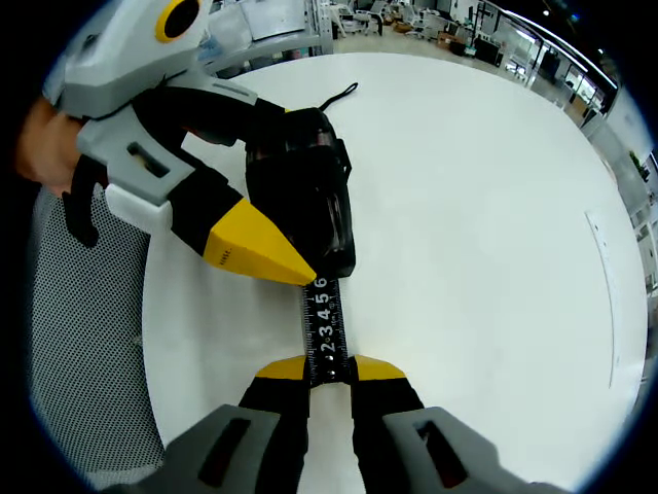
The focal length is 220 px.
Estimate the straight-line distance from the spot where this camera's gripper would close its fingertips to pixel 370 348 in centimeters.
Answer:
2.0

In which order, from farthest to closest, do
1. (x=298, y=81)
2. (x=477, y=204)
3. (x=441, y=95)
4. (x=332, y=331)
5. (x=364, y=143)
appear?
1. (x=298, y=81)
2. (x=441, y=95)
3. (x=364, y=143)
4. (x=477, y=204)
5. (x=332, y=331)

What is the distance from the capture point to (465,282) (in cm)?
13.8

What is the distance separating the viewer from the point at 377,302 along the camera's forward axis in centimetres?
13.8

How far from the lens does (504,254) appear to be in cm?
14.2

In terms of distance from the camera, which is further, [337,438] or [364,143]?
[364,143]

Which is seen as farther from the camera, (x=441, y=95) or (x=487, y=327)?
(x=441, y=95)

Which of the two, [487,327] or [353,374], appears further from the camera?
[487,327]

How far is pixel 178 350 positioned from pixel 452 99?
1.466 feet

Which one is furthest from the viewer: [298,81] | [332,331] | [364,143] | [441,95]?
[298,81]

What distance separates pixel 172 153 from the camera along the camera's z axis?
0.06 meters

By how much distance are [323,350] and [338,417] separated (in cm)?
5.3

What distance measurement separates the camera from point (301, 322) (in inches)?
5.36

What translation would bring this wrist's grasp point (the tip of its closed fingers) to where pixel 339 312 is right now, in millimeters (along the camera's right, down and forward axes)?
(0, -29, -7)

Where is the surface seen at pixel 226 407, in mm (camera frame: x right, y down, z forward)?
(-37, 54, 55)

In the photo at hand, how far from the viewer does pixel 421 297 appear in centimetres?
13.7

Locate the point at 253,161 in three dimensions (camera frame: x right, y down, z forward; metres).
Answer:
(-0.035, -0.040, 0.083)

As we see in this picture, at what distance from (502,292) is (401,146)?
0.16 metres

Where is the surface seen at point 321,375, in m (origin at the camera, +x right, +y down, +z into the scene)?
(-0.007, 0.066, 0.106)

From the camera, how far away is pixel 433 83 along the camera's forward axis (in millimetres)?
247

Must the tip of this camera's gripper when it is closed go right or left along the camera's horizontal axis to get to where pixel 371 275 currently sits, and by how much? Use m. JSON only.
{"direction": "right", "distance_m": 0.022}

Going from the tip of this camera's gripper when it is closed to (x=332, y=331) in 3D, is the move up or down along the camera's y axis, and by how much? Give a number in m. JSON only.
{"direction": "up", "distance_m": 0.019}

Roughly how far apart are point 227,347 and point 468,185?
24.3 cm

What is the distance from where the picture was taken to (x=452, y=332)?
12.6 cm

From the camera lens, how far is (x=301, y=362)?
94mm

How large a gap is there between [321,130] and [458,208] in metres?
0.14

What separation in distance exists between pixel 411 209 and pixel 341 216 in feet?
0.30
